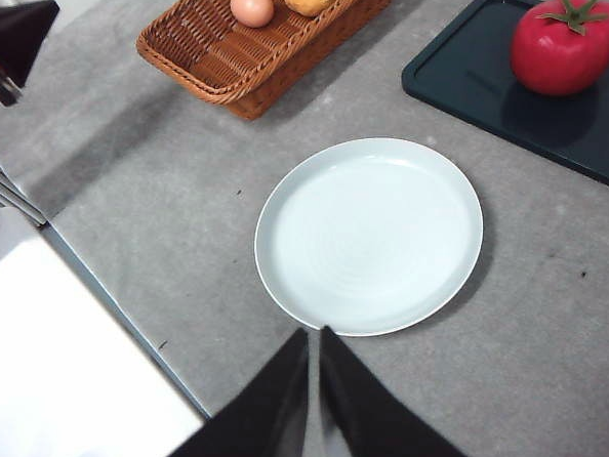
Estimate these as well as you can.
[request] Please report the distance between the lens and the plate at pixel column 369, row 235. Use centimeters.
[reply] 38.6 cm
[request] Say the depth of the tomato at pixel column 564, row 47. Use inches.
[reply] 13.9 in
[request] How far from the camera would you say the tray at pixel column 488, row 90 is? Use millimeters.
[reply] 428 mm
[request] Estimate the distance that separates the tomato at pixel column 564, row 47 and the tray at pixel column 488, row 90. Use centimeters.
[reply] 8.1 cm
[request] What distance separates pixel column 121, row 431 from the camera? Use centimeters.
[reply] 36.2 cm
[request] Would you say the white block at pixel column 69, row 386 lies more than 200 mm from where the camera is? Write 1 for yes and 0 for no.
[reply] 1
